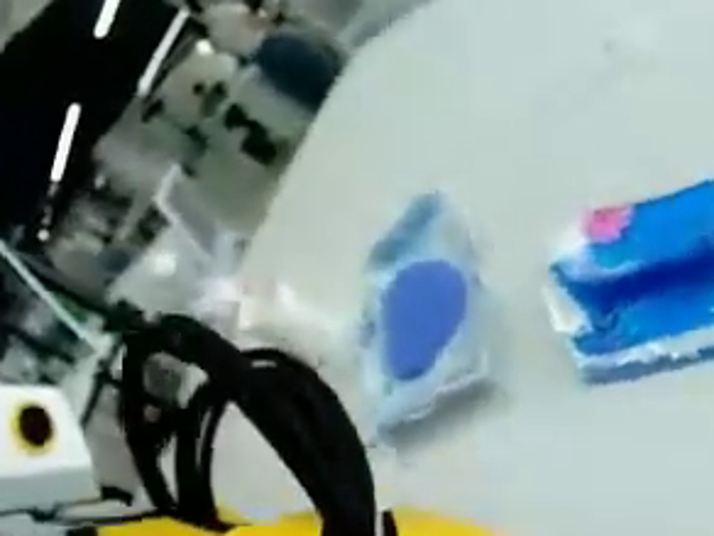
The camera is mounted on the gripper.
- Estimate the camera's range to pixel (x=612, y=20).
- approx. 407mm
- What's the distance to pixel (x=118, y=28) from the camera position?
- approx. 4082mm
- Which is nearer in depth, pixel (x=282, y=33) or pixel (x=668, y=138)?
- pixel (x=668, y=138)
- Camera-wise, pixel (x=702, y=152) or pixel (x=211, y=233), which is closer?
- pixel (x=702, y=152)
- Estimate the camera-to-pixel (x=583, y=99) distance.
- approx. 389mm
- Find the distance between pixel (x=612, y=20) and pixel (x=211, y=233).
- approx. 1491mm
